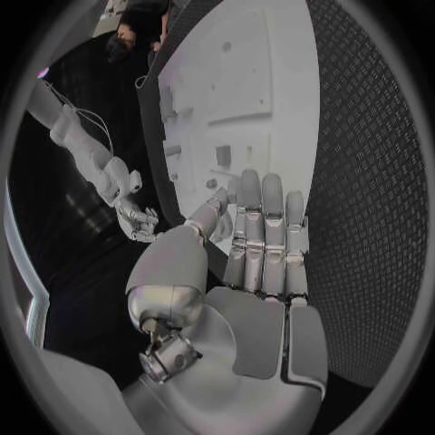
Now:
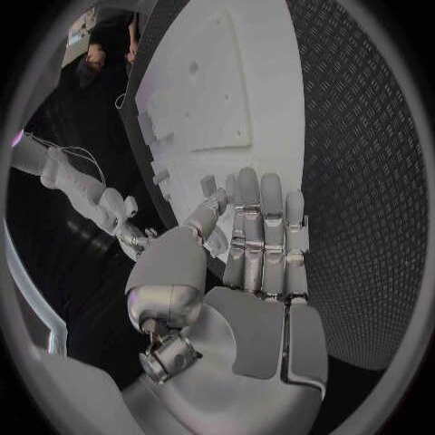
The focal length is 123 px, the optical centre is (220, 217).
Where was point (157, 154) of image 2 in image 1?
[171, 130]
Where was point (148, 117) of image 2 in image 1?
[169, 92]
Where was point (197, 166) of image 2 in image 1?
[213, 137]
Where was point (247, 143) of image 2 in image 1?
[269, 111]
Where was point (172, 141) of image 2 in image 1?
[190, 116]
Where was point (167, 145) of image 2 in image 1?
[184, 121]
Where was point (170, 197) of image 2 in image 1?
[177, 177]
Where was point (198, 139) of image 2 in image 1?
[220, 109]
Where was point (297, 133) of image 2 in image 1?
[314, 107]
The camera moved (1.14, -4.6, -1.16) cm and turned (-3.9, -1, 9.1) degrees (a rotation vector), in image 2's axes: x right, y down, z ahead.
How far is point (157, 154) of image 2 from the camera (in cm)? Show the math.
In image 1: (171, 130)
Lens distortion: too large to triangulate
Estimated depth ≈ 28.8 cm
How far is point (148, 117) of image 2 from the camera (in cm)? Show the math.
In image 1: (169, 92)
Lens distortion: too large to triangulate
Estimated depth ≈ 20.3 cm
